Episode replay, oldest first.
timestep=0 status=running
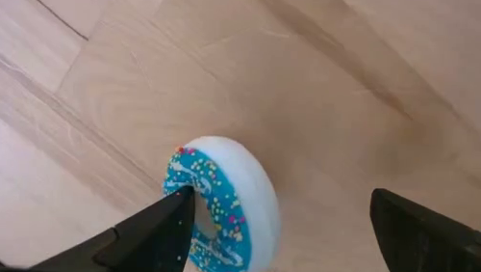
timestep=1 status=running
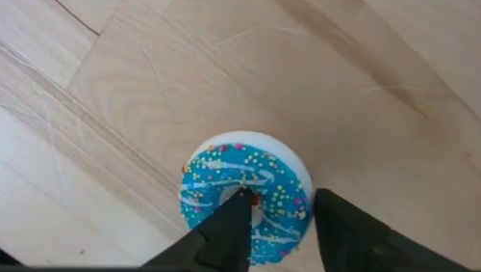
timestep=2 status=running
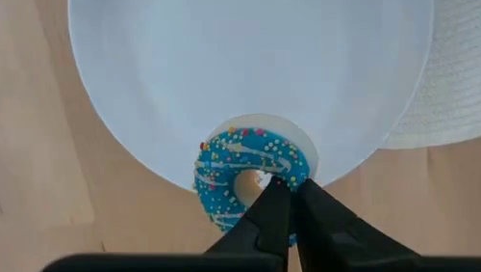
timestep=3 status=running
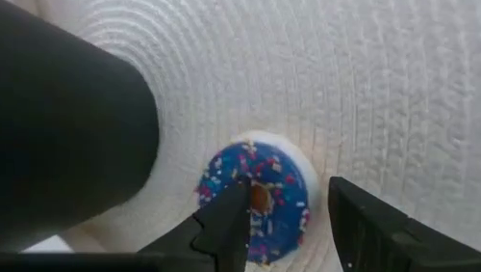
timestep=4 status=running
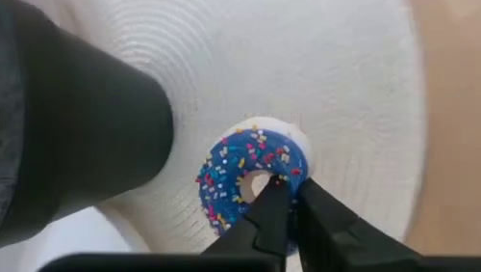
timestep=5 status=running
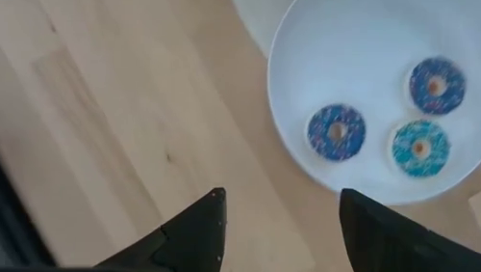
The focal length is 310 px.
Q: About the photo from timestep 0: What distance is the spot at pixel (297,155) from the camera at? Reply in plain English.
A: The camera is 11.8 centimetres from the spot at pixel (297,155).
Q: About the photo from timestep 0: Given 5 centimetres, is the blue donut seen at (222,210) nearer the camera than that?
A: No
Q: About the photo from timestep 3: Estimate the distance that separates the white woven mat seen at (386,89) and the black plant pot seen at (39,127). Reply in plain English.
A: About 11.4 centimetres.
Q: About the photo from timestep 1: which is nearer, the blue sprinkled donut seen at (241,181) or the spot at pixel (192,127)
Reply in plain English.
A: The blue sprinkled donut seen at (241,181), by the look of it.
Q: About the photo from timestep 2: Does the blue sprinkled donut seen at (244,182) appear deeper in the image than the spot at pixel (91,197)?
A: No
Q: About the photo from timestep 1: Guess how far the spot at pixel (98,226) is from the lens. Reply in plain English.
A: Looks like 14.3 centimetres.
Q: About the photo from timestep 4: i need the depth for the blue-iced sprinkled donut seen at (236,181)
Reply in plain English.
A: Approximately 11.0 centimetres.
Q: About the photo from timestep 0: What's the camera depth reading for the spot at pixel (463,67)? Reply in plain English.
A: It's roughly 10.0 centimetres from the lens.
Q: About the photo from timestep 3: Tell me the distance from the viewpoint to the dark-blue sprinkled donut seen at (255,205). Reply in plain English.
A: Estimated at 10.7 centimetres.
